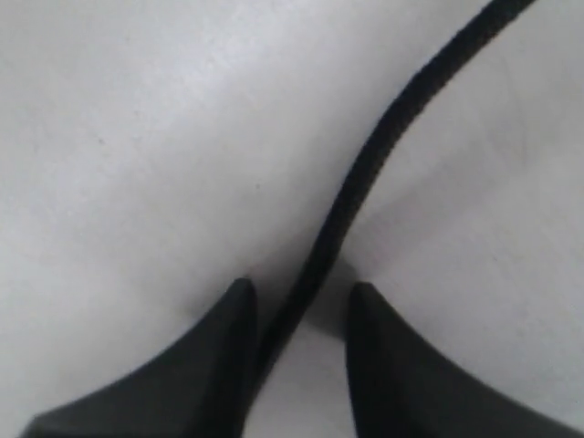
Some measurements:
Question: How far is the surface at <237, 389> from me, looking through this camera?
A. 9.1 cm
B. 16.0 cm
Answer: A.

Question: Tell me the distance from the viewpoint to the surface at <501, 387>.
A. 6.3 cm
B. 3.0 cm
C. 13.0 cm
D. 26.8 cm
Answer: C.

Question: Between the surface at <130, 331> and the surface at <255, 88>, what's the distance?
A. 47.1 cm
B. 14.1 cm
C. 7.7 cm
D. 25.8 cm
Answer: C.

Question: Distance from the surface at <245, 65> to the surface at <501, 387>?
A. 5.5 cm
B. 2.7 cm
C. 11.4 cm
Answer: C.

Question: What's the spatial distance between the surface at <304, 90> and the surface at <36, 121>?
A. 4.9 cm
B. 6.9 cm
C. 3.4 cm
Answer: B.

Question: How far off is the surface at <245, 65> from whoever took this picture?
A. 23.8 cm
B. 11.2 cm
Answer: B.

